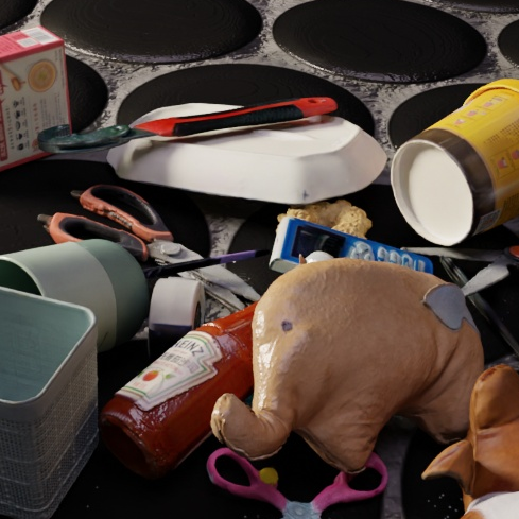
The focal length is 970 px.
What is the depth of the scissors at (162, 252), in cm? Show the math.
Edges: (39, 215), (253, 301)
Actual size across the view: about 19.2 cm
Size in pixels = sqrt((253 - 39)^2 + (301 - 215)^2) = 231 px
Depth = focal length * actual size / size in pixels = 970 * 19.2 / 231 = 80.6 cm
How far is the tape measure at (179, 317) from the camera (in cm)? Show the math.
Edges: (160, 278), (154, 358)
Actual size across the view: about 5.8 cm
Size in pixels = sqrt((160 - 154)^2 + (358 - 278)^2) = 80 px
Depth = focal length * actual size / size in pixels = 970 * 5.8 / 80 = 70.3 cm
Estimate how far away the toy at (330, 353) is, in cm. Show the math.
Edges: (213, 406), (469, 406)
Actual size across the view: about 16.5 cm
Size in pixels = 469 - 213 = 256 px
Depth = focal length * actual size / size in pixels = 970 * 16.5 / 256 = 62.5 cm
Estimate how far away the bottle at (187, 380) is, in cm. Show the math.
Edges: (109, 450), (256, 303)
Actual size across the view: about 14.0 cm
Size in pixels = sqrt((256 - 109)^2 + (450 - 303)^2) = 208 px
Depth = focal length * actual size / size in pixels = 970 * 14.0 / 208 = 65.3 cm
